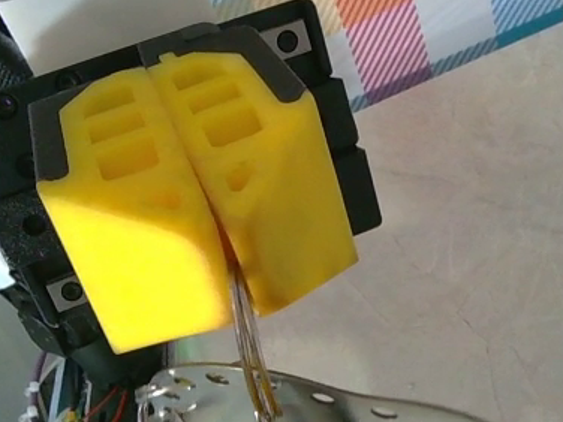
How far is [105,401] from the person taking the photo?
0.467m

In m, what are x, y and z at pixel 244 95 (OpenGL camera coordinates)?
(-0.007, 0.021, -0.108)

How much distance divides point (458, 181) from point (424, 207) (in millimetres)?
42

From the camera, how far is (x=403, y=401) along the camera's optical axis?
0.388 metres

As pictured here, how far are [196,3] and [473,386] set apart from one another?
0.314 metres

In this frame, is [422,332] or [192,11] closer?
[192,11]

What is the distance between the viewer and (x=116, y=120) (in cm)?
10.9

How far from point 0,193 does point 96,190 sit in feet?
0.207

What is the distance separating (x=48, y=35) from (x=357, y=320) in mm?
350

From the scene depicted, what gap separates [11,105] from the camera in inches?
5.56

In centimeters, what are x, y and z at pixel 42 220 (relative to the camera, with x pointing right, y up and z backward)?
(-6.1, -0.3, -14.8)

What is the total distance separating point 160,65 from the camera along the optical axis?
124 mm

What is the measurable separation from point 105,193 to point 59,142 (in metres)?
0.022

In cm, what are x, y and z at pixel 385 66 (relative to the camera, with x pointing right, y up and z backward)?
(12.8, 17.8, -73.8)

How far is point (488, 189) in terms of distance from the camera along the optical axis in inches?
20.29

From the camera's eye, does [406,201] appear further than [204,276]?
Yes

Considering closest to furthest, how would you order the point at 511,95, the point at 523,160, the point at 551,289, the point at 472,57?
1. the point at 551,289
2. the point at 523,160
3. the point at 511,95
4. the point at 472,57

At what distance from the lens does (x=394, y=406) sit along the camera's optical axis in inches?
15.35

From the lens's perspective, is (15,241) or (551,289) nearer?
(15,241)

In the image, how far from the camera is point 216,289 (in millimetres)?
84

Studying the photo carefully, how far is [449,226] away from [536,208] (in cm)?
6.9

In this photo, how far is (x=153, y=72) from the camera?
0.122m

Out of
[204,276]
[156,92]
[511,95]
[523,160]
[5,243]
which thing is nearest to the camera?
[204,276]
